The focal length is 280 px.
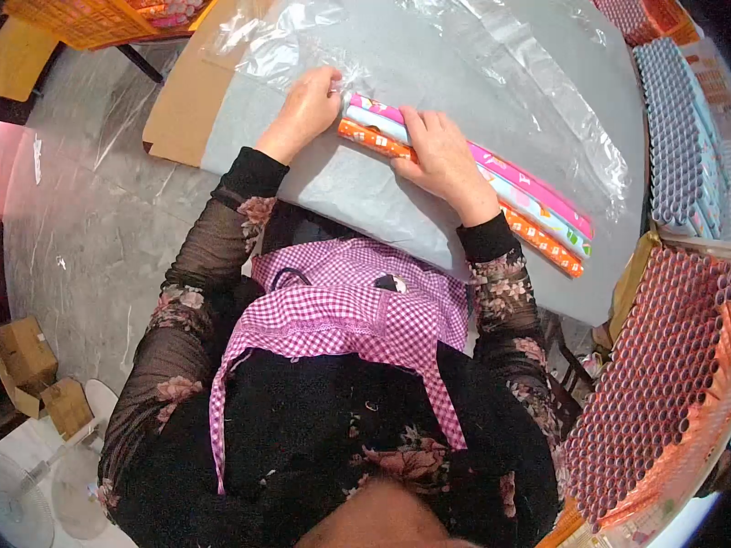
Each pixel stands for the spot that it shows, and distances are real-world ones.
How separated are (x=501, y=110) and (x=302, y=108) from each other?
1.030ft

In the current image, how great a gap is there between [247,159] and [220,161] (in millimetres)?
98

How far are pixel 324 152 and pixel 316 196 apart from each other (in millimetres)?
65

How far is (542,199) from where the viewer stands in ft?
1.19

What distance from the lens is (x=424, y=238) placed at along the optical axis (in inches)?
15.32

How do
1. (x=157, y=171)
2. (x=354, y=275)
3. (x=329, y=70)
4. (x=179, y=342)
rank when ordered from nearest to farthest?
(x=179, y=342), (x=329, y=70), (x=354, y=275), (x=157, y=171)

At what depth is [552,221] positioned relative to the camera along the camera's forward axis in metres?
0.37

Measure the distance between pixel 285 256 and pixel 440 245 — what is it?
0.736 ft

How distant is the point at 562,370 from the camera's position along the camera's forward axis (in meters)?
0.95

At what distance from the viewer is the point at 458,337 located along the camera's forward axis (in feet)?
1.43

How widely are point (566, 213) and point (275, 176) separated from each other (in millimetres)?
442

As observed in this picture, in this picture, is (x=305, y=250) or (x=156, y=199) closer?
(x=305, y=250)

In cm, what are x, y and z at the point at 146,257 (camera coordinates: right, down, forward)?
(-78.5, -5.7, 79.1)

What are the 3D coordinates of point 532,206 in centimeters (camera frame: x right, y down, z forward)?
(25.2, -10.0, 36.2)

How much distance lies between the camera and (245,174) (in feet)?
0.94

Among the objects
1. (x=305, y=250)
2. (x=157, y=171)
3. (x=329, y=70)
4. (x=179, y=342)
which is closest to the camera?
(x=179, y=342)

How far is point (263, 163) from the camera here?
0.30m

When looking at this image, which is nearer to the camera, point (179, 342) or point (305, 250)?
point (179, 342)

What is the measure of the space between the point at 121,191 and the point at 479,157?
3.857 feet

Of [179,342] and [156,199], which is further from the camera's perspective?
[156,199]

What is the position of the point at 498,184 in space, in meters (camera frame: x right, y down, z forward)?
(0.188, -0.125, 0.350)

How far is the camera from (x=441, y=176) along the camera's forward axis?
0.30 m

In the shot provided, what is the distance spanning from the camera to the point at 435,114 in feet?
1.01
